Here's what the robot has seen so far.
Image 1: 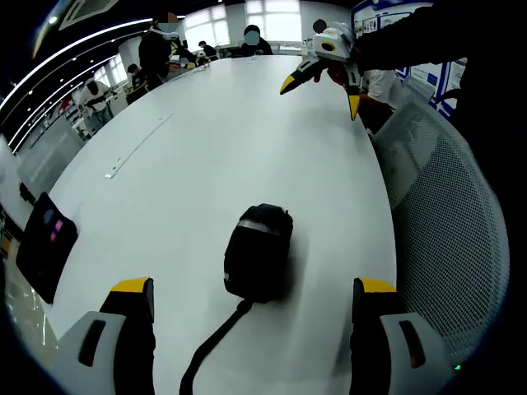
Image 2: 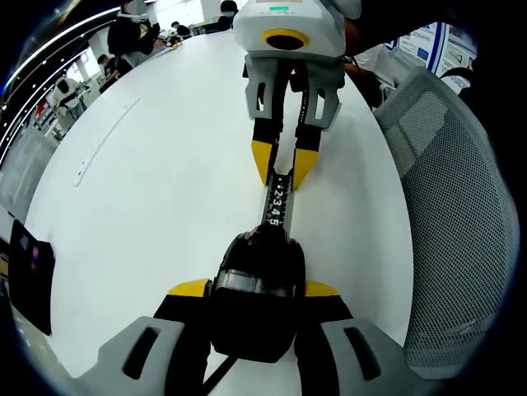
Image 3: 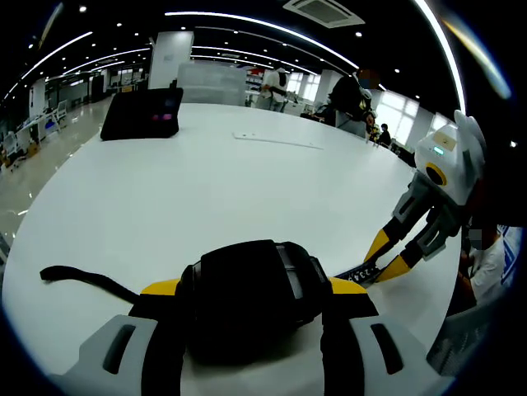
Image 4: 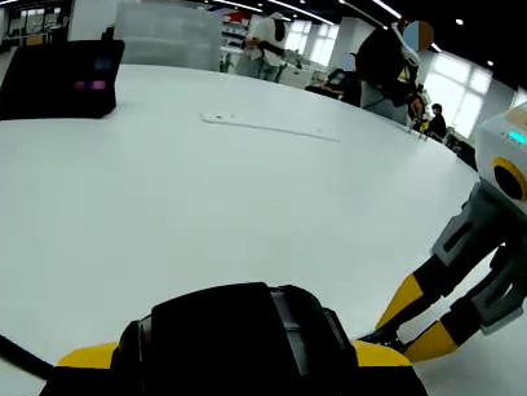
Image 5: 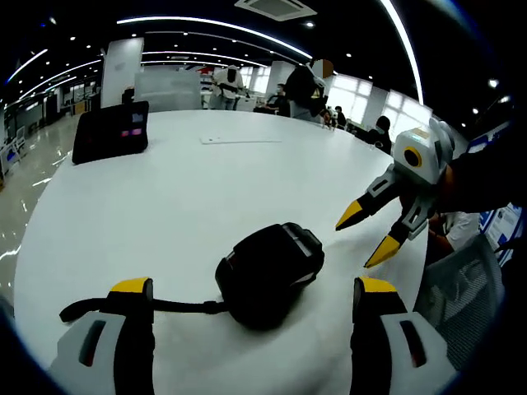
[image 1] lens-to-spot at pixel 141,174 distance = 309 mm.
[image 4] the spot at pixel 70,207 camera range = 194 mm.
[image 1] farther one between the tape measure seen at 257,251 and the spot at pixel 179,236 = The spot at pixel 179,236.
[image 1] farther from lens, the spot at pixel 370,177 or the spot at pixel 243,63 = The spot at pixel 243,63.
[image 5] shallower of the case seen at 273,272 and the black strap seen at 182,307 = The case.
